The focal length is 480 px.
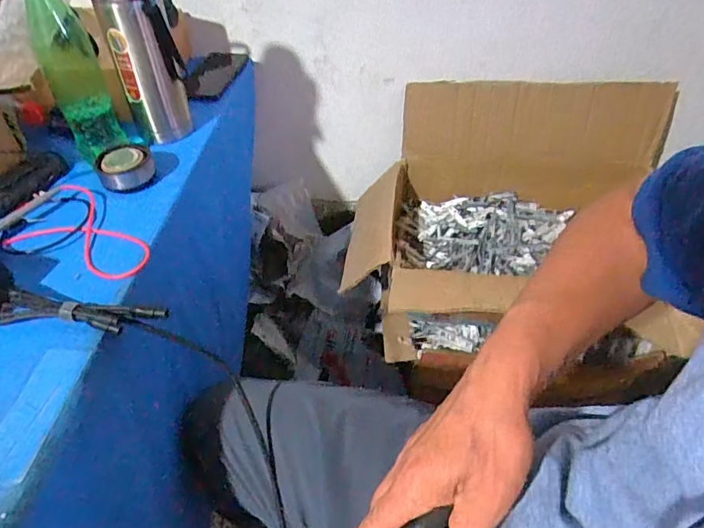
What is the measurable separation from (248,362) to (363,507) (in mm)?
582

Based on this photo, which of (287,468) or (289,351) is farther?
(289,351)

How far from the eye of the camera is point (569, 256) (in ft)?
1.21

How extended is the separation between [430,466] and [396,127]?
0.83 metres

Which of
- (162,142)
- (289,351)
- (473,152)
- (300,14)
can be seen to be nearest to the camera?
(162,142)

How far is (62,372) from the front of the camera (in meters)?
0.40

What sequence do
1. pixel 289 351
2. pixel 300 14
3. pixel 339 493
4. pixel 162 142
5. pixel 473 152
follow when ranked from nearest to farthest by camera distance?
pixel 339 493, pixel 162 142, pixel 300 14, pixel 473 152, pixel 289 351

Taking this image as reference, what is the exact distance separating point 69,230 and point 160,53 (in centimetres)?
25.4

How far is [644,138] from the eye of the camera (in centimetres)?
89.2

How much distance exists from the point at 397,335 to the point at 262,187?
41.8cm

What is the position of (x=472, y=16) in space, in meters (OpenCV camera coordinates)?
(0.223, -0.461, 0.888)

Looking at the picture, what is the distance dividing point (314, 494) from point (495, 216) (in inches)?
27.15

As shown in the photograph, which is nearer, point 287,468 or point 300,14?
point 287,468

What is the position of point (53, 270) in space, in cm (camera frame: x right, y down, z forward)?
(-31.1, 0.7, 48.8)

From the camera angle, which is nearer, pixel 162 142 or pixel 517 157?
pixel 162 142

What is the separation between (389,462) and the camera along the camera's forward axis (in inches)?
18.46

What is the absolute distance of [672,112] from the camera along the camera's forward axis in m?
0.88

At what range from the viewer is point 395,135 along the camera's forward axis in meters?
1.03

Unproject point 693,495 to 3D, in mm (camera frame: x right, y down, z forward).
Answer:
(151, 102, 220)

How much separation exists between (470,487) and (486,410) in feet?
0.14

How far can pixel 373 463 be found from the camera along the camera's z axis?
47.2 centimetres

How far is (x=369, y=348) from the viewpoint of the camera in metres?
1.09

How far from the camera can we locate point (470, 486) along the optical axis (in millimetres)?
276
